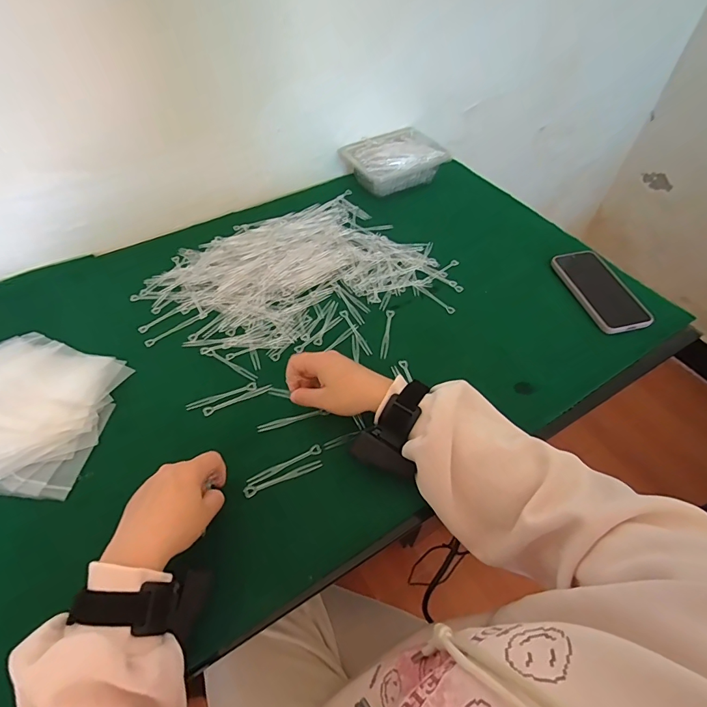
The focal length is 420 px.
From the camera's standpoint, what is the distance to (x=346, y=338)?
0.574m

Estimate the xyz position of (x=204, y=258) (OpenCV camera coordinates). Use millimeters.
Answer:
(-231, -147, 644)

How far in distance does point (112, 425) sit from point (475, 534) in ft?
1.394

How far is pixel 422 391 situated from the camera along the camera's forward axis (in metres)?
0.443

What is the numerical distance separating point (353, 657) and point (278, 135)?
788 millimetres

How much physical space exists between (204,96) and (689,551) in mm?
760

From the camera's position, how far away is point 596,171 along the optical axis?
1.180m

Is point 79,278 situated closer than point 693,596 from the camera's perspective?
No

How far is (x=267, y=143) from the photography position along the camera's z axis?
69.8 centimetres

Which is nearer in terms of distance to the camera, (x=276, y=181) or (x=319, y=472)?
(x=319, y=472)

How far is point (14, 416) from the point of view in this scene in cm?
46.9

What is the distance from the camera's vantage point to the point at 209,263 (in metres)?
0.638

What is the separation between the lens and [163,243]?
703mm

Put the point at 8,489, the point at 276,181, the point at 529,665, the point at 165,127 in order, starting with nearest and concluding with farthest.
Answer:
1. the point at 529,665
2. the point at 8,489
3. the point at 165,127
4. the point at 276,181

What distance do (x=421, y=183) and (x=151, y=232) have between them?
494mm

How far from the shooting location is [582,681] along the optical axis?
0.764ft

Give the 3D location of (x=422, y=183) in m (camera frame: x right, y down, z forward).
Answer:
(0.131, -0.325, 0.794)

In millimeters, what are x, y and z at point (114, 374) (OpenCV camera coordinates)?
(-305, 26, 529)

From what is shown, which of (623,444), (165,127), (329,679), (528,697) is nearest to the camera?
(528,697)

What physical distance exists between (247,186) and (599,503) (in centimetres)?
69.1

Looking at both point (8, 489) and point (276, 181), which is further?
point (276, 181)

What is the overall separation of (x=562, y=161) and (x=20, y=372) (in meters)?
1.277

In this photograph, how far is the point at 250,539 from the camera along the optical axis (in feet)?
1.576
